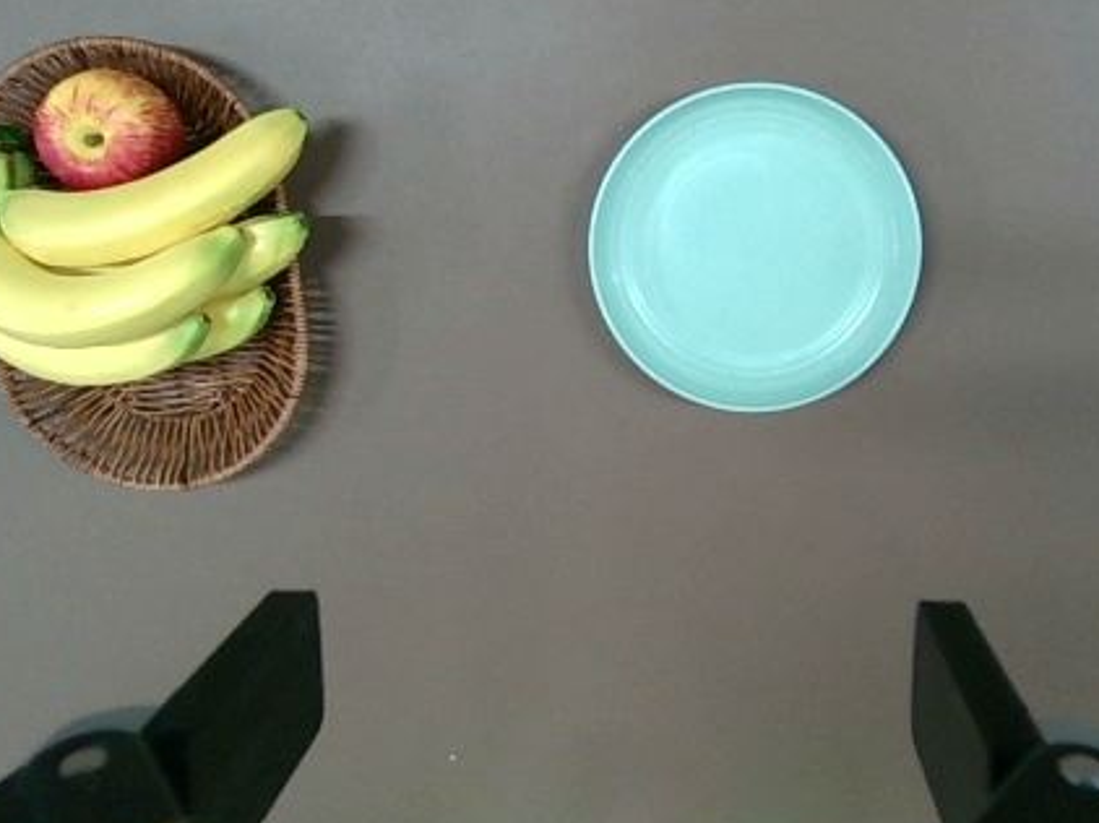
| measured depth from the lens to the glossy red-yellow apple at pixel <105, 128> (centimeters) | 55.9 |
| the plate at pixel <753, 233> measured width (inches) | 7.8 |
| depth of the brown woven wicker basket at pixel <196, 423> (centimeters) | 64.9 |
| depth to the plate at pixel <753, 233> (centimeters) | 62.5 |
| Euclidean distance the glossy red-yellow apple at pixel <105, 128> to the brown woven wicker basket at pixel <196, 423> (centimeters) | 19.9 |
